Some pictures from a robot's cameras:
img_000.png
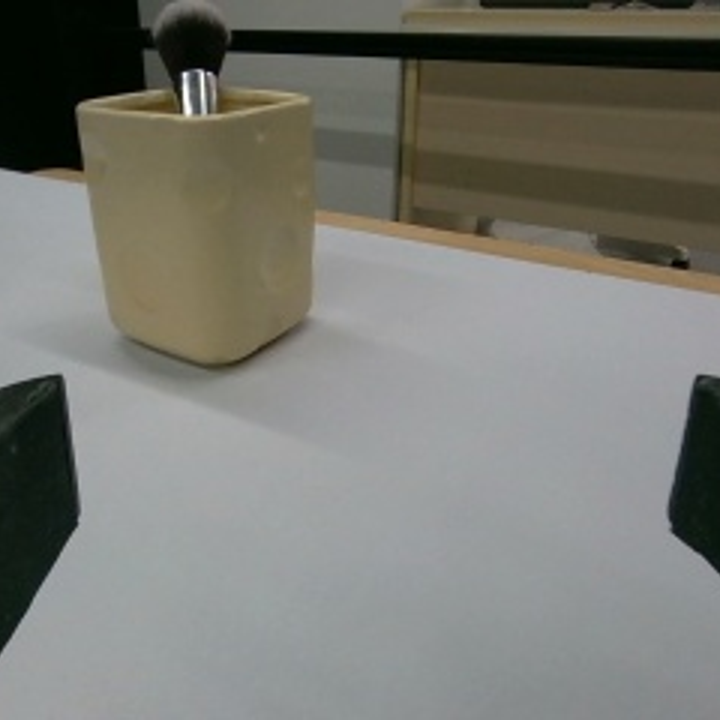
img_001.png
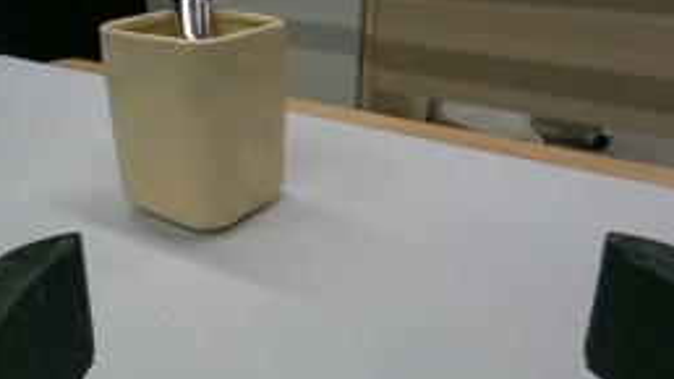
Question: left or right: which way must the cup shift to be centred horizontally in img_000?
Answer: right

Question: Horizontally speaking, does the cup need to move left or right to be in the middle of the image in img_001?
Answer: right

